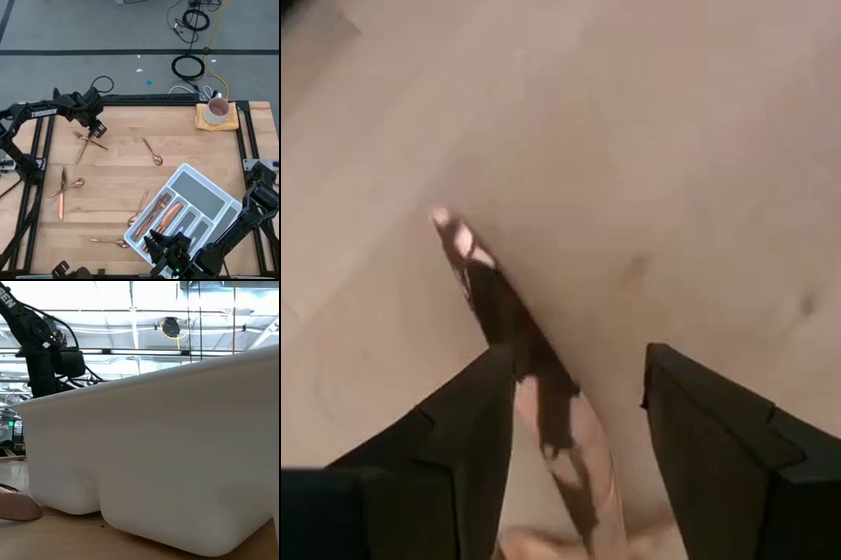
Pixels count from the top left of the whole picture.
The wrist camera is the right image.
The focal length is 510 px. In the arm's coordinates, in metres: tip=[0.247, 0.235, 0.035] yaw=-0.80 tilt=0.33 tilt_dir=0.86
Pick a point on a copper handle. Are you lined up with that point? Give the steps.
Copper handle: pixel (549, 408)
Where the gripper would land: (576, 346)
Gap right in the image ≈ -0.008 m
Gap up in the image ≈ -0.019 m
Image right, in the arm's axes = (cos(yaw), sin(yaw)) = (cos(-0.80), sin(-0.80)) = (0.697, -0.717)
Image up, in the arm's axes = (-sin(yaw), cos(yaw)) = (0.717, 0.697)
Move = gap right · image right + gap up · image up = -0.008 · (0.697, -0.717) + (-0.019) · (0.717, 0.697) = (-0.019, -0.008) m
Goal = tip + move = (0.247, 0.235) + (-0.019, -0.008) = (0.228, 0.227) m
Distance to move = √((-0.019)² + (-0.008)²) = 0.021 m
Lined up (within 0.02 m)? 0.021 ≥ 0.02, so no
